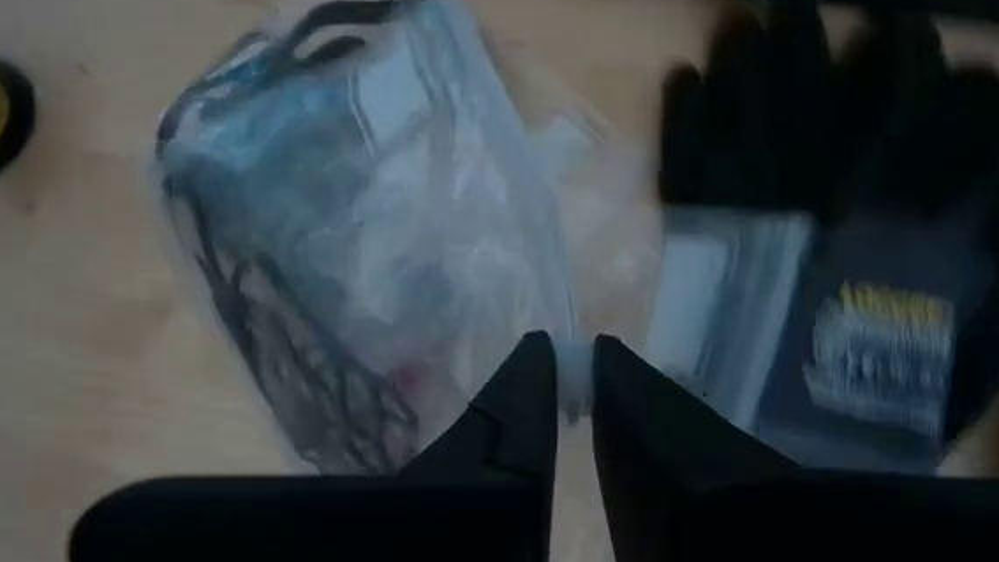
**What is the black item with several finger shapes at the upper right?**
A black glove

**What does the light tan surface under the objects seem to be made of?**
Wood or a wood-look material

**Could you tell me the width of the item located at [874, 351] (cm)?**
4.3cm.

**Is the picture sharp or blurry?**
The picture is blurry and rather dim.

